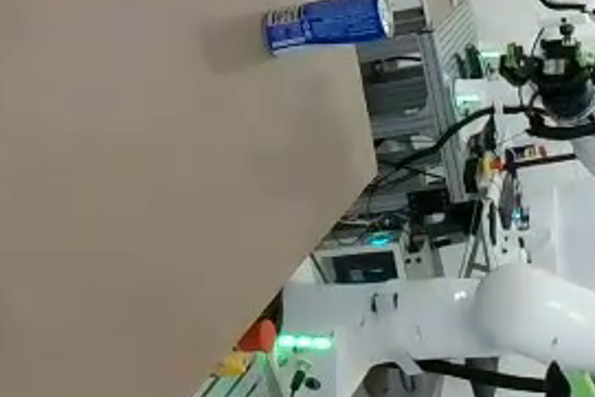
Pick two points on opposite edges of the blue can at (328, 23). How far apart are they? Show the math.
Actual span ≈ 13.8 cm
Endpoints: (264, 34), (390, 13)
Apparent span = √((390 - 264)² + (34 - 13)²) = 128 px
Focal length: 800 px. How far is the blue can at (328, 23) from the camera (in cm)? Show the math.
Depth = focal length · actual span / apparent span = 800 · 13.8 / 128 = 86.2 cm
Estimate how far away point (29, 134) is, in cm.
48.3
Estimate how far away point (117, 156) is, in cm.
57.3
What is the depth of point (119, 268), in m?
0.558
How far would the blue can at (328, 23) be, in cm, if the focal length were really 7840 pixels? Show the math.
Depth = focal length · actual span / apparent span = 7840 · 13.8 / 128 = 845.2 cm
